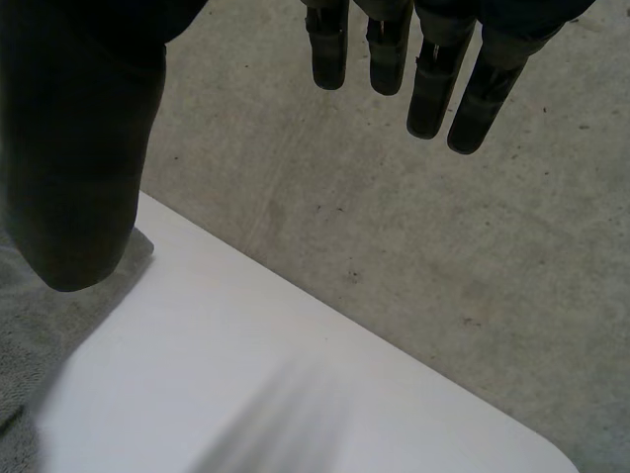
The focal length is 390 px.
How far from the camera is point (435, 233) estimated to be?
25.37 inches

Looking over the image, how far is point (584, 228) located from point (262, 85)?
571 mm

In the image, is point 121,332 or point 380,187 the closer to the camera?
point 121,332

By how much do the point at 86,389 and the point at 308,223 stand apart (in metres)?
0.427

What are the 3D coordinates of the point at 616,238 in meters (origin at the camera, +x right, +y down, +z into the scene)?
(0.440, 0.004, 0.568)

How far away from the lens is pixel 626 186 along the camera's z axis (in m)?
0.554

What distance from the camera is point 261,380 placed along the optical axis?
0.505m

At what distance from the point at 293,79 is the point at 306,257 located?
12.52 inches

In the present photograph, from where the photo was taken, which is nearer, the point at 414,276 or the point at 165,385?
the point at 165,385

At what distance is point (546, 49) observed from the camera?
0.555 m

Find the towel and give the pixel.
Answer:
[38, 326]

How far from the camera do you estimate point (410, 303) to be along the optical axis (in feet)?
2.219

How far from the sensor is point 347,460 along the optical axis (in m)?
0.463

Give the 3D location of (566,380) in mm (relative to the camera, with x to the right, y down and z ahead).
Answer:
(399, 229, 619)

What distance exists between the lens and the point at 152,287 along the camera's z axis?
0.546m

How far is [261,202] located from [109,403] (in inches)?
16.84

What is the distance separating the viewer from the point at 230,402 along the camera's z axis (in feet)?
1.505
